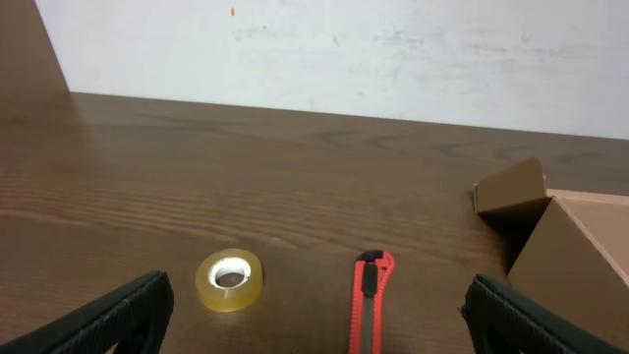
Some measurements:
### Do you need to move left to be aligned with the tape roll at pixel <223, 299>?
Yes.

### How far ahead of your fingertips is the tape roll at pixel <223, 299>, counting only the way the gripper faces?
Roughly 11.9 centimeters.

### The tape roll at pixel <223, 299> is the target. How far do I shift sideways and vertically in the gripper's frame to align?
7.6 centimeters to the left; 13.2 centimeters down.

